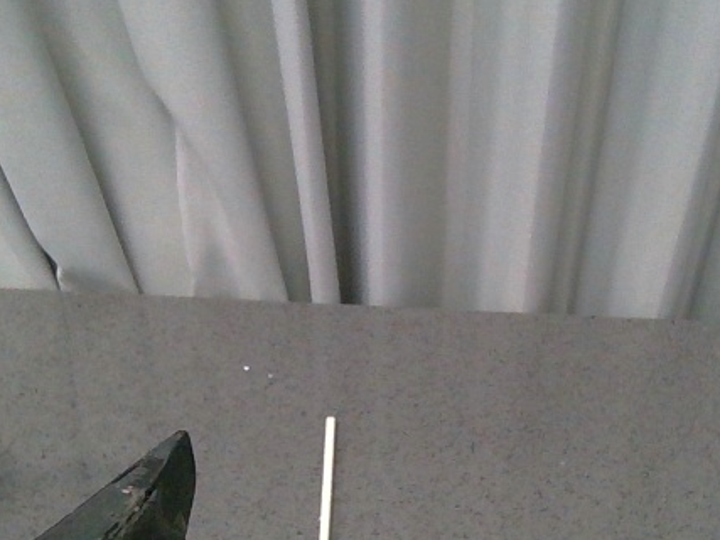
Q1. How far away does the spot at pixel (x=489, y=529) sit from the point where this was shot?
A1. 42.9 cm.

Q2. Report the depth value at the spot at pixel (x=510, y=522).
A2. 43.2 cm.

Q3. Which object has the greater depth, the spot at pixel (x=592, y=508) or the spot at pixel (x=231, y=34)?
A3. The spot at pixel (x=231, y=34).

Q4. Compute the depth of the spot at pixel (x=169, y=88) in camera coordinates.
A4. 57.4 cm.

